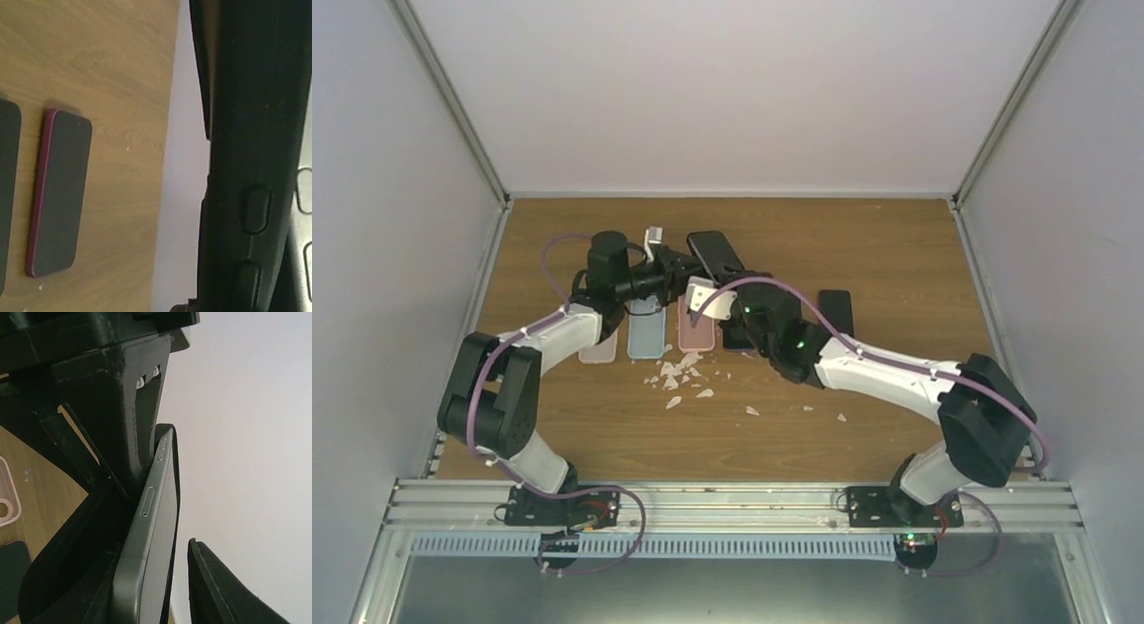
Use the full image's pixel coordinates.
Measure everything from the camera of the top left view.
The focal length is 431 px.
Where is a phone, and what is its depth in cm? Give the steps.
Location: (61, 194)
Opposite edges: (49, 273), (68, 113)
Span in pixels = √((68 − 49)² + (273 − 113)²) = 161 px
Physical span ≈ 14.4 cm
Depth = focal length × physical span ÷ span in pixels = 431 × 14.4 ÷ 161 = 38.5 cm
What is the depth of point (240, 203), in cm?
6.5
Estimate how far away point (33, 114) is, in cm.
34.5
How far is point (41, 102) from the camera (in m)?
0.355
